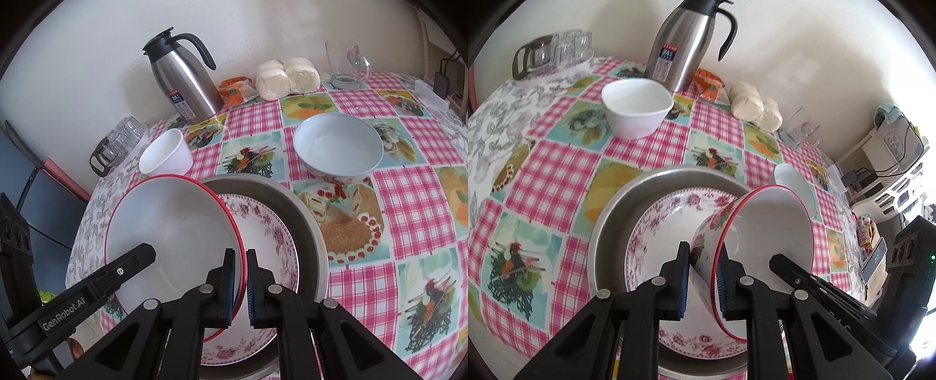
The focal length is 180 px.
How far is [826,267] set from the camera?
313 millimetres

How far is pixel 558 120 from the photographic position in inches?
8.57

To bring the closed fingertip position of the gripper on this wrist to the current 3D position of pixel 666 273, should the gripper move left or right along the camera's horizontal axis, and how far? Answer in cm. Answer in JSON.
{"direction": "left", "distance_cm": 1.8}

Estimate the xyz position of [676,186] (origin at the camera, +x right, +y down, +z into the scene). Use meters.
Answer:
(-0.027, -0.016, 0.195)

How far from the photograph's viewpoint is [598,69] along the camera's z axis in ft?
1.06

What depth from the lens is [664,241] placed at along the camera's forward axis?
17.8 cm

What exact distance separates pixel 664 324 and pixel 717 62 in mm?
618

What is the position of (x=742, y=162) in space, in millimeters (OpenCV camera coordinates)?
(81, -76, 342)

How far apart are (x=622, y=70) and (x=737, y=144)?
36.5cm

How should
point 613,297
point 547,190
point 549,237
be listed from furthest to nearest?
point 547,190 > point 549,237 > point 613,297

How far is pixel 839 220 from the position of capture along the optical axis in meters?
0.43

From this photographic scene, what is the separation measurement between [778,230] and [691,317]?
0.12 meters

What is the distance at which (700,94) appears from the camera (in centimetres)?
38.7

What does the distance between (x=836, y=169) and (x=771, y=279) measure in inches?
24.59

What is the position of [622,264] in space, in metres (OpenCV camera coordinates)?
(-0.064, 0.052, 0.131)

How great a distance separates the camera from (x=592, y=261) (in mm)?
117

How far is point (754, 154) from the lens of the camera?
37.1 centimetres

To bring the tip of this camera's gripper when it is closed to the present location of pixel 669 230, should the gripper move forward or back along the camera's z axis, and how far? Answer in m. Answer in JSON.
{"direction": "forward", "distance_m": 0.056}

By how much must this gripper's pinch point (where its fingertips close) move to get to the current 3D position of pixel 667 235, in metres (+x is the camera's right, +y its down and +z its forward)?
(-0.035, 0.002, 0.053)

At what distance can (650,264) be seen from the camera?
15.8 centimetres

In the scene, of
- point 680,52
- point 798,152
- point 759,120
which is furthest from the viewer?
point 798,152

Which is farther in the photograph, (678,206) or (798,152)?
(798,152)

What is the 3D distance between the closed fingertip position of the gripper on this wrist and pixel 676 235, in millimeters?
66

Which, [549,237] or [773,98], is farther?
[773,98]

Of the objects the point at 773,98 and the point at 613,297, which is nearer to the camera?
the point at 613,297

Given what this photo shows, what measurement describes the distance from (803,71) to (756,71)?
164mm

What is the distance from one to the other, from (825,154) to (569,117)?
927 millimetres
